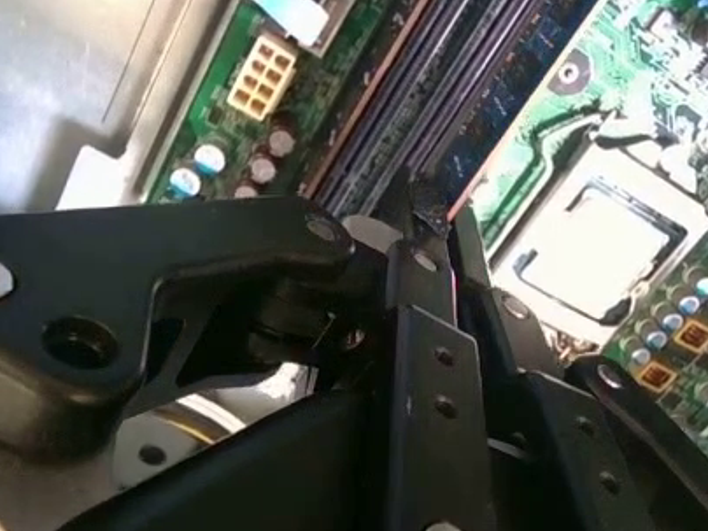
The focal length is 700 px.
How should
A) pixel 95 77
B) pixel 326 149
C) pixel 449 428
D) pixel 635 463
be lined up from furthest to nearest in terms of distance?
pixel 95 77 > pixel 326 149 > pixel 635 463 > pixel 449 428

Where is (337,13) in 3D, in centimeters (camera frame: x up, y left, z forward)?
(6.0, 0.4, 16.5)

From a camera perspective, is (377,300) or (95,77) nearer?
(377,300)

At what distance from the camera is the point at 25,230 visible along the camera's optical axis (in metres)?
0.081

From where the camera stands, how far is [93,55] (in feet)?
0.645

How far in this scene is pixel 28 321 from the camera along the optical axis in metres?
0.070

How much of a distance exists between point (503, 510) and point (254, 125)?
12.8 cm

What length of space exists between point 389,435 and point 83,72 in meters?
0.164

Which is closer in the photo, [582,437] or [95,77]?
[582,437]

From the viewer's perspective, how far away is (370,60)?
0.169 metres

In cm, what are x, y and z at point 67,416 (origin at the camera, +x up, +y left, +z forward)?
(-1.4, 2.7, 6.6)

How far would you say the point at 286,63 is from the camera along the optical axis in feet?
0.558

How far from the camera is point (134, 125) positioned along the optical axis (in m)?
0.203

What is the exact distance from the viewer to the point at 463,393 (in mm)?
88

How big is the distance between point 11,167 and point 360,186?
108 mm

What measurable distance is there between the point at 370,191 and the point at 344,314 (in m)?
0.080

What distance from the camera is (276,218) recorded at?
0.106 meters

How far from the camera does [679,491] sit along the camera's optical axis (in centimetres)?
9.5

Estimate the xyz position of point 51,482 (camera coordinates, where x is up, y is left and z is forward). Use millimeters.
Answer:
(-21, 29, 68)

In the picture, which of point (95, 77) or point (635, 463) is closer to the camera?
point (635, 463)

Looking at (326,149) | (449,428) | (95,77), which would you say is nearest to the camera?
(449,428)

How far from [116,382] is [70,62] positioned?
15.6 cm

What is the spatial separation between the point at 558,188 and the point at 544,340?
8.1 cm
